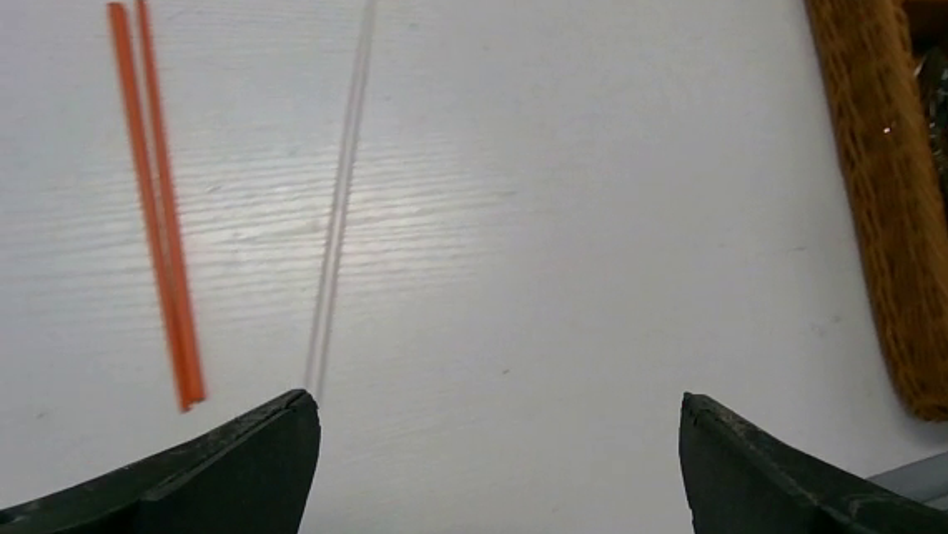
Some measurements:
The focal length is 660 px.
What left-right shift would put the TCP in line with the red-orange chopstick at (193, 376)?
left 143 mm
How far does the hand have to reach forward to get level with the red-orange chopstick at (193, 376)?
roughly 89 mm
